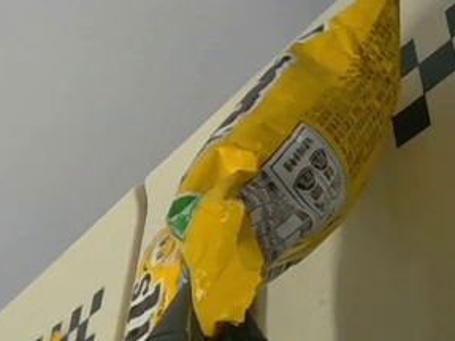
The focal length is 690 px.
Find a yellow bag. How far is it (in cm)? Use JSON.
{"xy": [275, 178], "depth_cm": 12.8}
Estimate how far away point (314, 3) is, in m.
0.38
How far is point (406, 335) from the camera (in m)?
0.15
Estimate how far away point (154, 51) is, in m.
0.42
